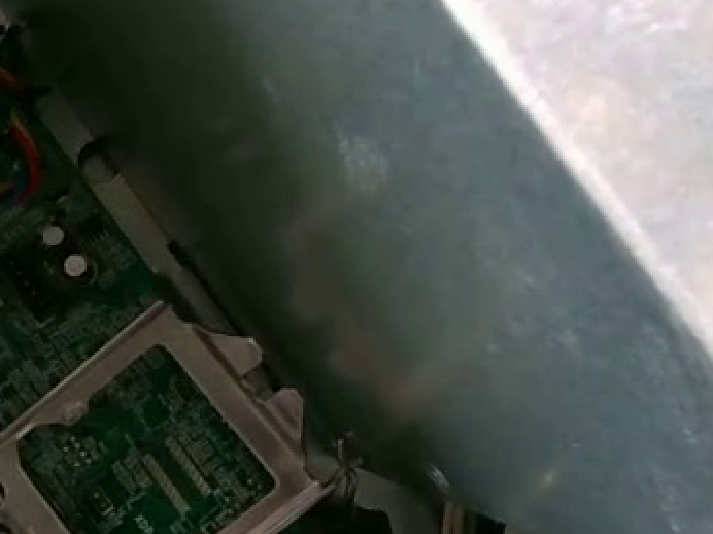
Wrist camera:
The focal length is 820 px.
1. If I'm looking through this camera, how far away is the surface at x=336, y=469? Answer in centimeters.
It's roughly 18.0 centimeters from the lens.
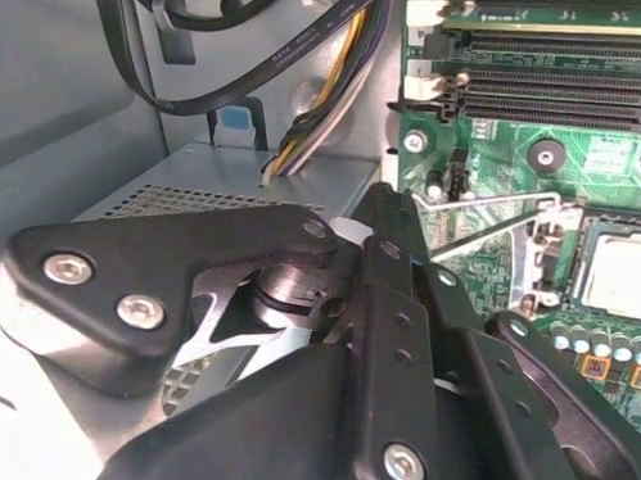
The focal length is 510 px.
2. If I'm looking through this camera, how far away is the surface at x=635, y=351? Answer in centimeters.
It's roughly 18.2 centimeters from the lens.
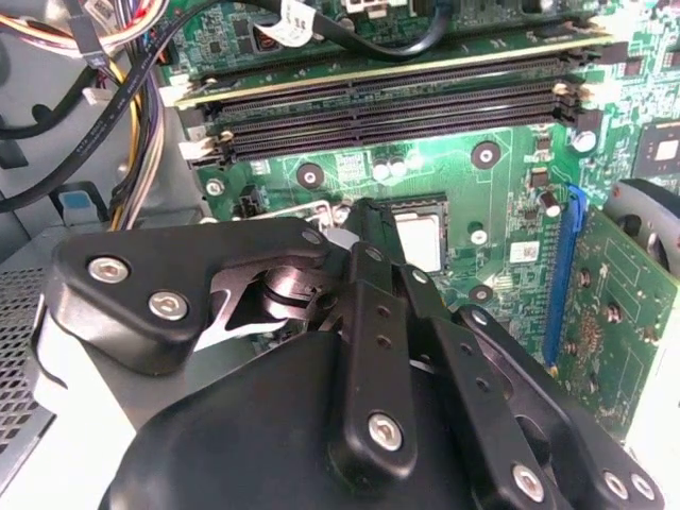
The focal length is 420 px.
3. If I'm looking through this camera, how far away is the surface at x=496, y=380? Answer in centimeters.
It's roughly 8.8 centimeters from the lens.
